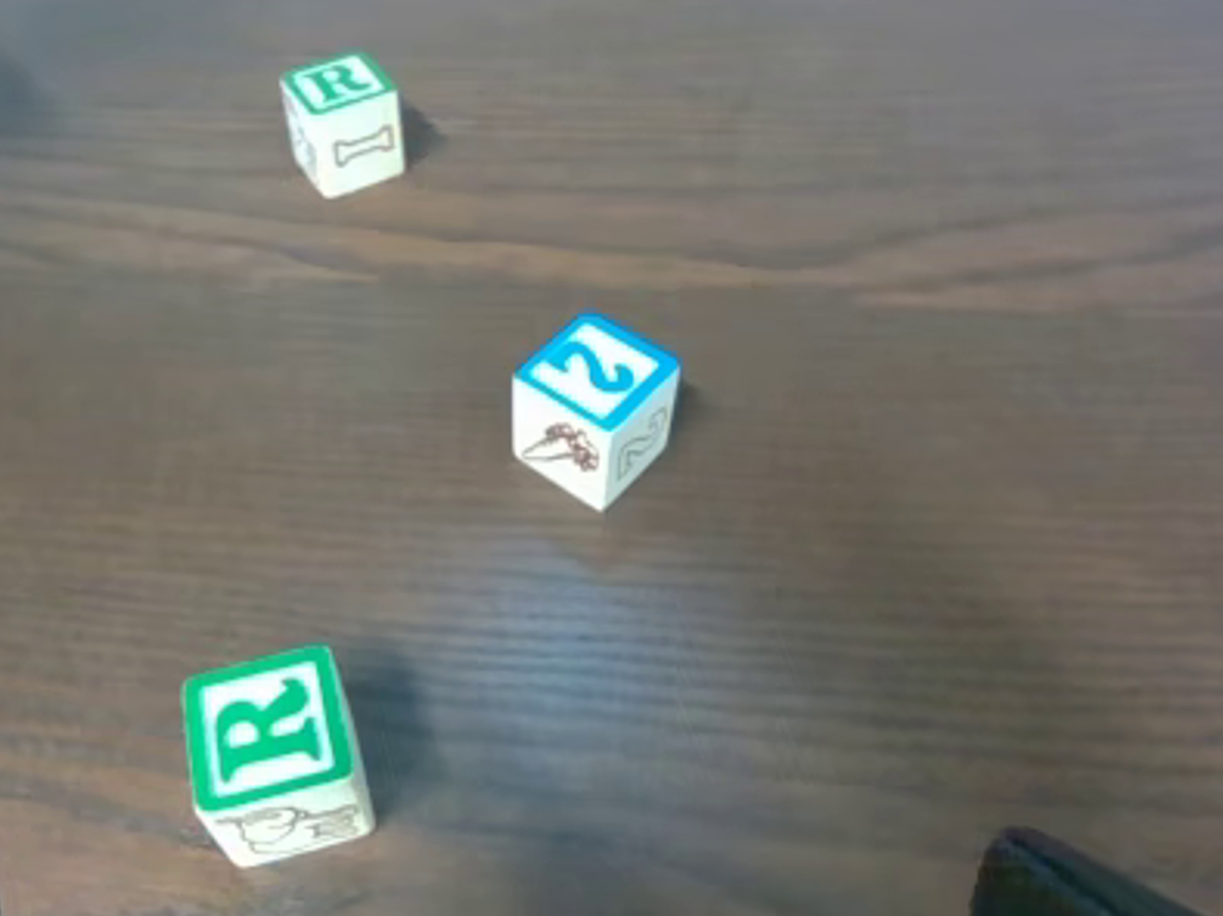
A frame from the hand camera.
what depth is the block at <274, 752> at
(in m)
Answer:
0.187 meters
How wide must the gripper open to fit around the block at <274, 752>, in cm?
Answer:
3.0 centimeters
